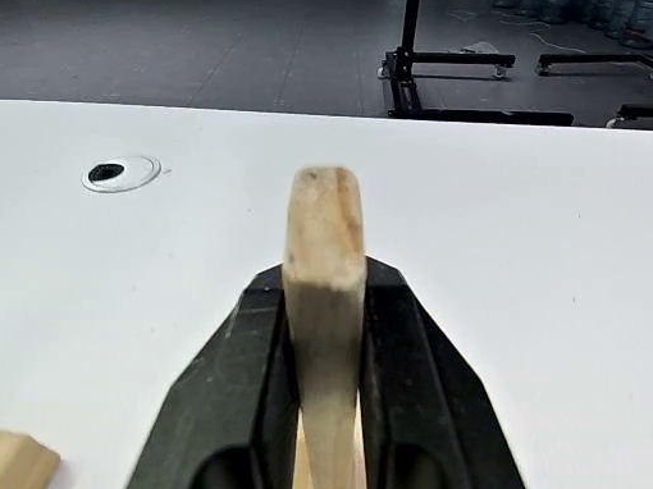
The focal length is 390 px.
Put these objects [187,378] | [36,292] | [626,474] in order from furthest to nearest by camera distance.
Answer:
1. [36,292]
2. [626,474]
3. [187,378]

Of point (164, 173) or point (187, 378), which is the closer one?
point (187, 378)

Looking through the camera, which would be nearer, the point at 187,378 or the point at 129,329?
the point at 187,378

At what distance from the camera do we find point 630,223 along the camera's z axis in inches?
10.20

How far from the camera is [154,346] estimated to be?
0.608 feet

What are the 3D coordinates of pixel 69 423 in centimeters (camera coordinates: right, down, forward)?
(-10.7, 7.4, 15.8)

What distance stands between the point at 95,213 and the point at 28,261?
4.8 centimetres

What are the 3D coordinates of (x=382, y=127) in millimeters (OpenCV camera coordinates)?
(48, -101, 337)

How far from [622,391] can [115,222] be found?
288mm

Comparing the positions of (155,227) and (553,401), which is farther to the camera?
(155,227)

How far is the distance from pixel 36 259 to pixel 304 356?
8.86 inches

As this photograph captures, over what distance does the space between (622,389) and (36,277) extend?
30.1 centimetres

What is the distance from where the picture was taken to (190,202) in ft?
0.858

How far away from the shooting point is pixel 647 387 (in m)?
0.178

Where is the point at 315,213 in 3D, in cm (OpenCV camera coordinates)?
(-0.2, -0.6, 7.2)

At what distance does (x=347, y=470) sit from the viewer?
103mm

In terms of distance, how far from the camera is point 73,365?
17.7 centimetres

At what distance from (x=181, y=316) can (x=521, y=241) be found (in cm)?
20.4

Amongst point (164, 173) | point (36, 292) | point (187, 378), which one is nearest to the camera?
point (187, 378)

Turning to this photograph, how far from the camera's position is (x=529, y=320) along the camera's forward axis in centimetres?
20.2

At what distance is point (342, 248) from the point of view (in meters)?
0.065

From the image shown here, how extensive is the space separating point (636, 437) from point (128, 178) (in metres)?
0.322

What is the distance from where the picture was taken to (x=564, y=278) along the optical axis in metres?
0.224
